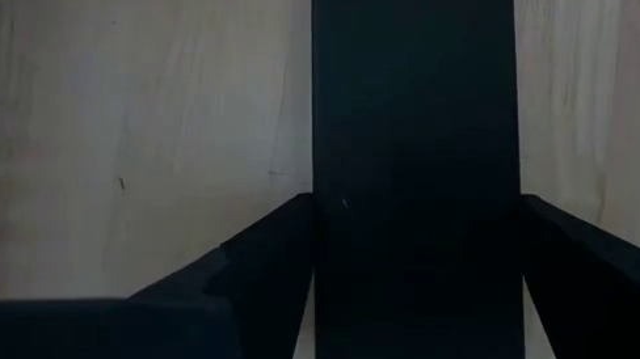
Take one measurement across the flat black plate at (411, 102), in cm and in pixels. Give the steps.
Real span ≈ 4.5 cm
Edges: (314, 169), (519, 164)
Span in pixels = √((519 − 314)² + (169 − 164)²) = 205 px
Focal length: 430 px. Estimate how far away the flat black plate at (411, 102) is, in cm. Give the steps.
Depth = focal length × real span ÷ span in pixels = 430 × 4.5 ÷ 205 = 9.4 cm
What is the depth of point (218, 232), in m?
0.102
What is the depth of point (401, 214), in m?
0.094
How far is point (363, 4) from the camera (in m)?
0.094
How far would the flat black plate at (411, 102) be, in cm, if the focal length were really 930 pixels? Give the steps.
Depth = focal length × real span ÷ span in pixels = 930 × 4.5 ÷ 205 = 20.4 cm
